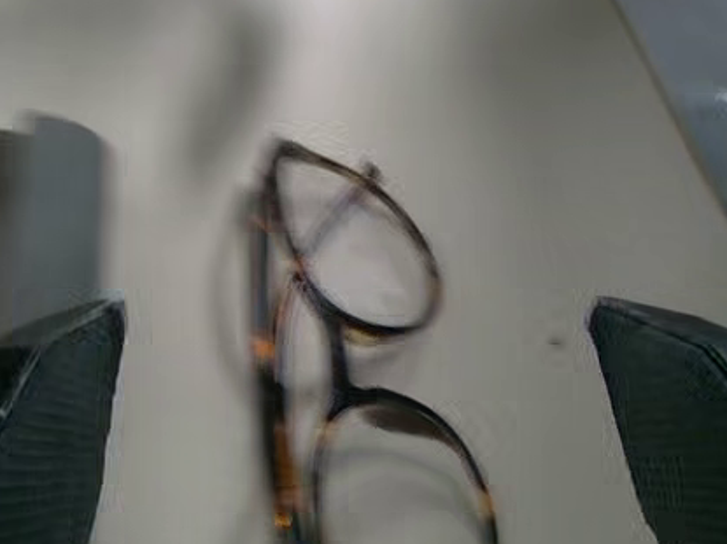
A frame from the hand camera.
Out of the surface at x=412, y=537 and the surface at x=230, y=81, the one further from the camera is the surface at x=230, y=81.
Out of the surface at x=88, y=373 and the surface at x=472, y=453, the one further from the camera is the surface at x=472, y=453.
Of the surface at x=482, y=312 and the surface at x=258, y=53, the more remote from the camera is the surface at x=258, y=53.
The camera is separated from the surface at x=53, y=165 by 15.2 cm.
